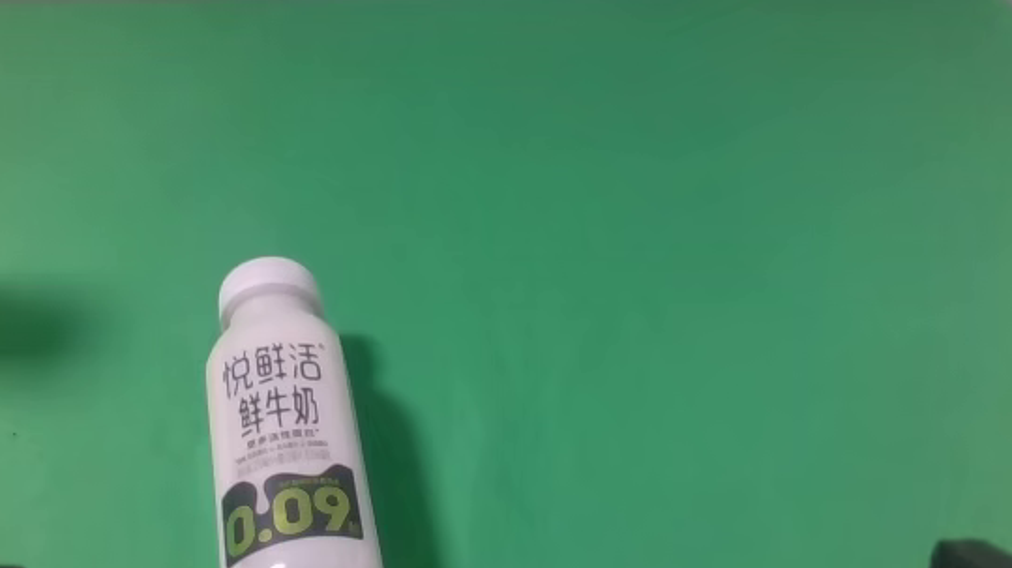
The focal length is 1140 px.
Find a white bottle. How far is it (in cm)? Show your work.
Pixel: (302, 567)
Edge pixels: (214, 472), (358, 446)
Apparent size = √((358 − 214)² + (472 − 446)²) = 146 px
Actual size ≈ 4.8 cm
Distance = focal length × actual size / apparent size = 1140 × 4.8 / 146 = 37.5 cm
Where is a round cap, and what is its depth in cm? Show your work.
Pixel: (259, 276)
Edge pixels: (219, 293), (316, 281)
Apparent size = √((316 − 219)² + (293 − 281)²) = 98 px
Actual size ≈ 3.8 cm
Distance = focal length × actual size / apparent size = 1140 × 3.8 / 98 = 44.2 cm
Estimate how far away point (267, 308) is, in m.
0.425
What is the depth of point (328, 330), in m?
0.425
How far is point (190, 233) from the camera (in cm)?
53.4
